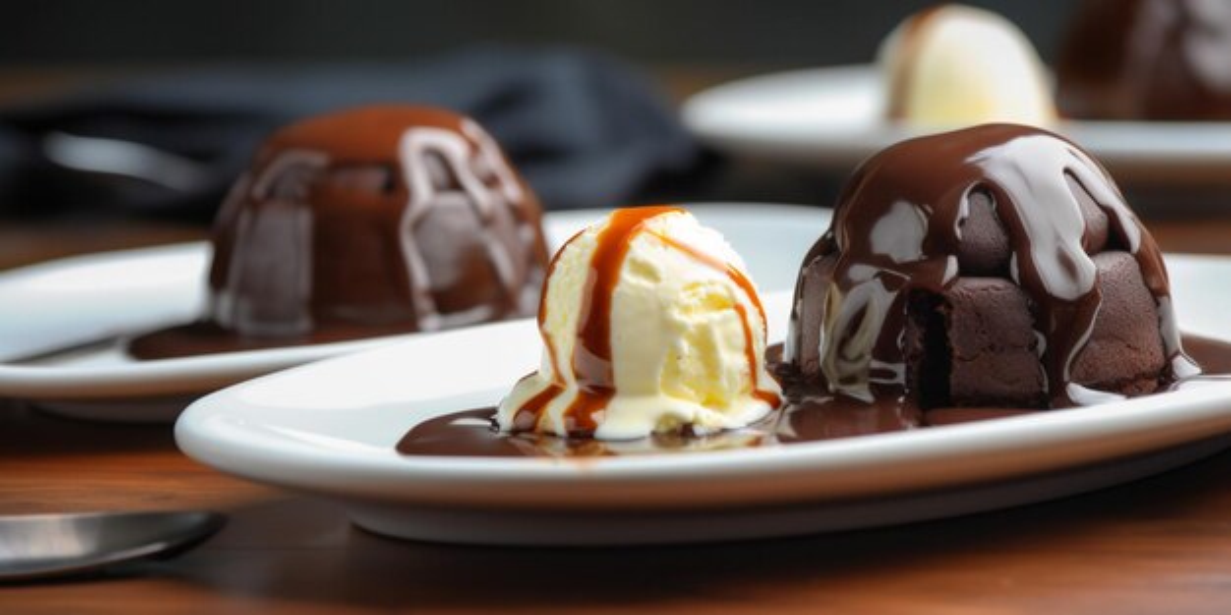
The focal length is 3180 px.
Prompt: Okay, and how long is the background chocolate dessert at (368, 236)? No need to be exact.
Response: It's 99 mm long.

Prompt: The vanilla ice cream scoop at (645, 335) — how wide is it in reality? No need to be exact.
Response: I'd estimate 52 mm.

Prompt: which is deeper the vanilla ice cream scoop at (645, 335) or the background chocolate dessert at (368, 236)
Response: It's the background chocolate dessert.

